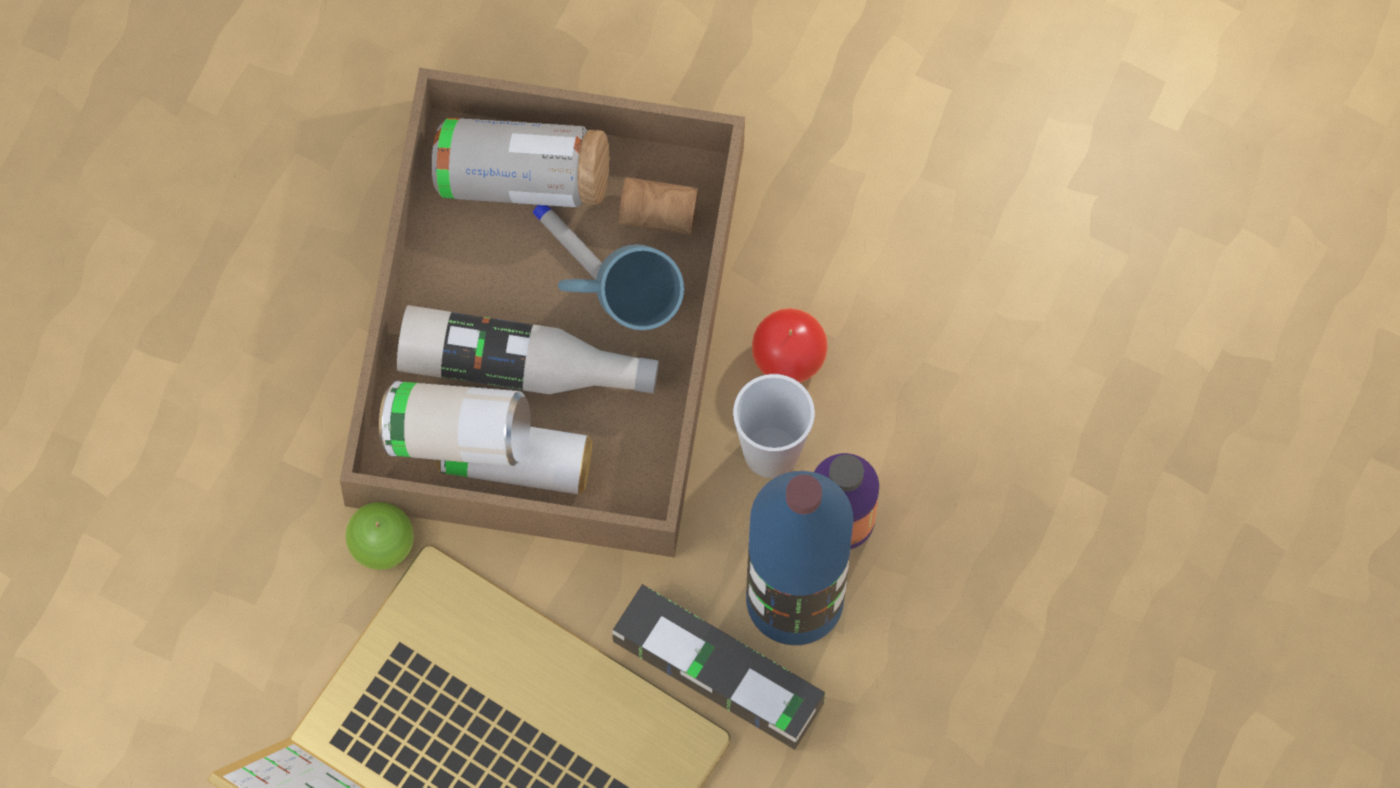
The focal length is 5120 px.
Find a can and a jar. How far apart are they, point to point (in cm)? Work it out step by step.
Can: pixel (454, 423), depth ≈ 448.8 cm
Jar: pixel (520, 162), depth ≈ 461.0 cm
Offset across the image ≈ 24.1 cm
Depth offset = 461.0 - 448.8 = 12.2 cm
Straight-line distance = √(offset across the image² + depth offset²) = √(24.1² + 12.2²) = 27.0 cm
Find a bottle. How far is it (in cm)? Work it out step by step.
Pixel: (512, 355)
Edges: (400, 337), (656, 377)
Apparent size = √((656 - 400)² + (377 - 337)²) = 259 px
Physical size ≈ 23.2 cm
Distance from the camera = focal length × physical size / apparent size = 5120 × 23.2 / 259 = 458.6 cm
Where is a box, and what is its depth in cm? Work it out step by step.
Pixel: (718, 666)
Edges: (624, 611), (811, 721)
Apparent size = √((811 - 624)² + (721 - 611)²) = 217 px
Physical size ≈ 19.2 cm
Distance from the camera = focal length × physical size / apparent size = 5120 × 19.2 / 217 = 453.0 cm
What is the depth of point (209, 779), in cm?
431.8
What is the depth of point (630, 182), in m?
4.65
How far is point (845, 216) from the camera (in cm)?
468.7
